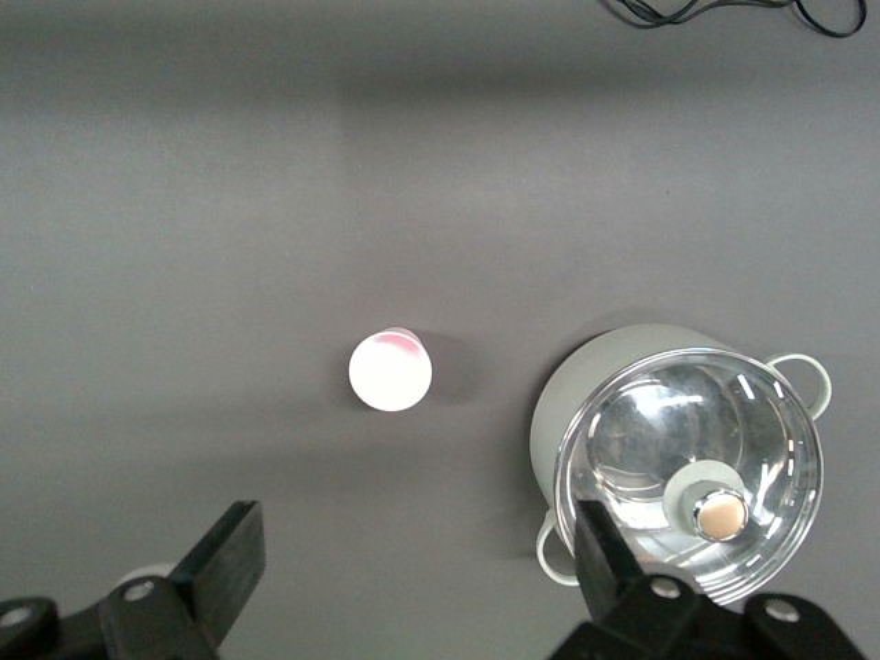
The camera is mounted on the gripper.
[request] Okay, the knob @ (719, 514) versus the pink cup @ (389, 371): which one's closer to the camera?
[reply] The nearer one is the knob.
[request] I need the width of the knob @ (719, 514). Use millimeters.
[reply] It measures about 43 millimeters.
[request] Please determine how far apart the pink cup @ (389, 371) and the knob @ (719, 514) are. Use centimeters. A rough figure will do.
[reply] Close to 30 centimeters.
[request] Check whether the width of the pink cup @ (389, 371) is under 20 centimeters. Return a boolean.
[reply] true
